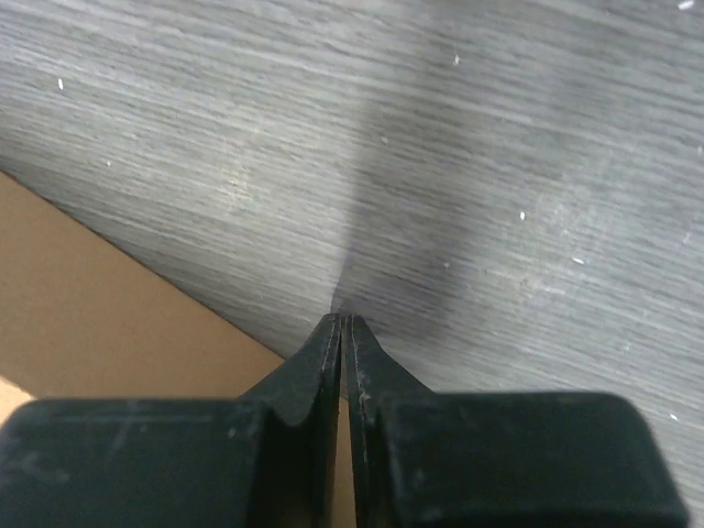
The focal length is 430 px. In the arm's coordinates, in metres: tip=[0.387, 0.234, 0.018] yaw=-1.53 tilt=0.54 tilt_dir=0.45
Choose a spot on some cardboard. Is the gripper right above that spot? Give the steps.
Cardboard: at (94, 327)
Where the gripper would land: (342, 315)
Error right in the picture ≈ -0.067 m
Error up in the picture ≈ 0.008 m (measured parallel to the ground, though from here the point appears below the landing spot)
Picture right, in the arm's axes = (cos(yaw), sin(yaw)) = (cos(-1.53), sin(-1.53)) = (0.041, -0.999)
Picture up, in the arm's axes = (-sin(yaw), cos(yaw)) = (0.999, 0.041)
Move = error right * picture right + error up * picture up = -0.067 * (0.041, -0.999) + 0.008 * (0.999, 0.041) = (0.005, 0.067) m
New position = tip + move = (0.387, 0.234) + (0.005, 0.067) = (0.392, 0.301) m
Distance to move = sqrt(0.005^2 + 0.067^2) = 0.067 m
Lined up (within 0.02 m)? 0.067 >= 0.02, so no
